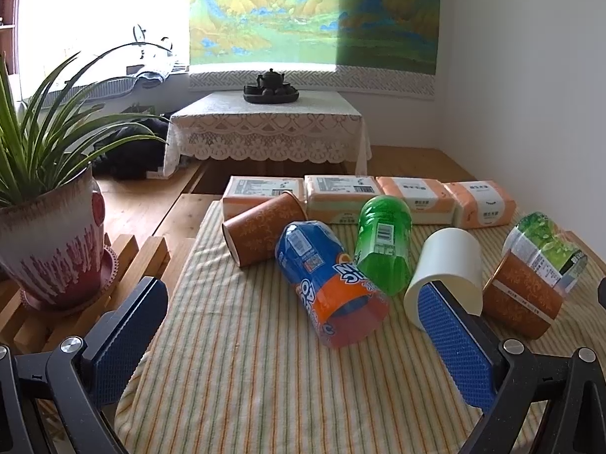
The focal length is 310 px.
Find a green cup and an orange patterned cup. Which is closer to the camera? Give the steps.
Green cup: at (384, 243), depth ≈ 29.3 cm
Orange patterned cup: at (260, 228), depth ≈ 32.5 cm
Comparison: 29.3 < 32.5
Closer to the camera: green cup
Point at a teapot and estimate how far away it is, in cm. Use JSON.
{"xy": [270, 85], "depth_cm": 126.4}
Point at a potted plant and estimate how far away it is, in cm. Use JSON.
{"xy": [44, 238], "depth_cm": 21.0}
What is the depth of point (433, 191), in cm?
42.9
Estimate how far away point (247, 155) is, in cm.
111.7
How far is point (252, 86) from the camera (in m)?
1.254
